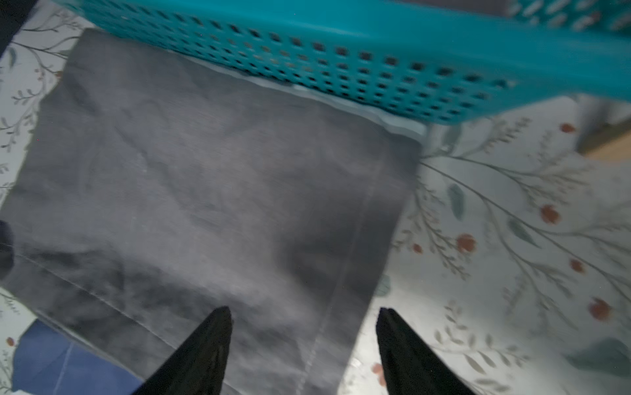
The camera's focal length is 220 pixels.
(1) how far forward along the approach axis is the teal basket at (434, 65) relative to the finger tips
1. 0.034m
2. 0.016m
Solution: 1. 0.034m
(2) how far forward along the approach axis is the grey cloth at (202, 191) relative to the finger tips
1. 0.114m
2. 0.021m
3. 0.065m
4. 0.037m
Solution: 3. 0.065m
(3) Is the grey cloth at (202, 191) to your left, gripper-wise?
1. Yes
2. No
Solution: 1. Yes
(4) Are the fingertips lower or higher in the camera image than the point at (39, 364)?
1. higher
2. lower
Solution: 1. higher
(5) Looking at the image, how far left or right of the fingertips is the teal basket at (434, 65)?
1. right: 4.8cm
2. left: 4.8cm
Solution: 1. right: 4.8cm
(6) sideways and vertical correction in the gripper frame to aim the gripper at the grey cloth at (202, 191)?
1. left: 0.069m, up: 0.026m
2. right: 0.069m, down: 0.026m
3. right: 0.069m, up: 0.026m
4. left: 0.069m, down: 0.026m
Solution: 1. left: 0.069m, up: 0.026m
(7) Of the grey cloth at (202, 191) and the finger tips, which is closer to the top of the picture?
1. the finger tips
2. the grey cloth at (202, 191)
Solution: 2. the grey cloth at (202, 191)
